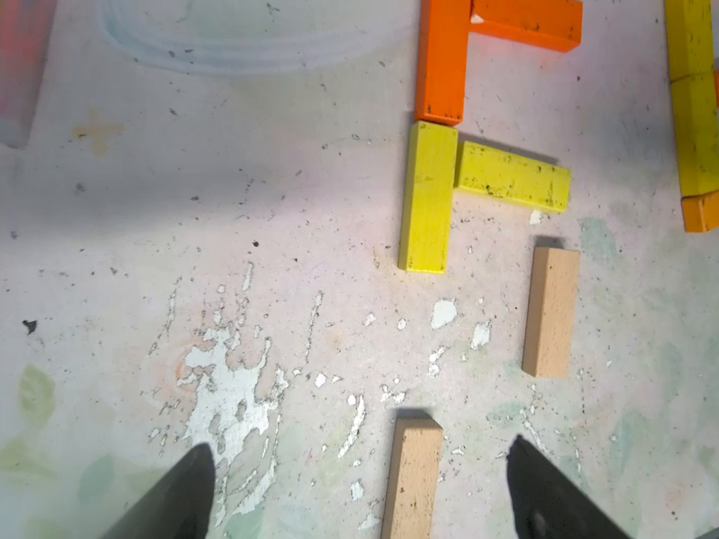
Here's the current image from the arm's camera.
What's the sideways correction so the jaws line up with the orange block at (522,13)?
Answer: To line the gripper up with the orange block at (522,13), it needs to move 10.9 cm right.
What's the sideways correction so the jaws line up with the yellow block at (494,173)?
Answer: To line the gripper up with the yellow block at (494,173), it needs to move 9.0 cm right.
What is the remaining forward travel for the fingers to reach the orange block at (522,13)?
Answer: Along the tool axis, the orange block at (522,13) sits beyond the tool tip by 21.6 cm.
Gripper-frame vertical error to the orange block at (522,13)?
Answer: In the tool frame, the up-or-down offset from the tool line to the orange block at (522,13) is 11.3 cm up.
how far till the fingertips are even with the yellow block at (494,173)
Answer: Along where the gripper points, the separation between its tips and the yellow block at (494,173) is 16.8 cm.
The yellow block at (494,173): how far above or below the gripper axis, as the wrist camera sees it?
Answer: In the gripper's frame, the yellow block at (494,173) sits relative to its pointing line, up or down, at 2.2 cm up.
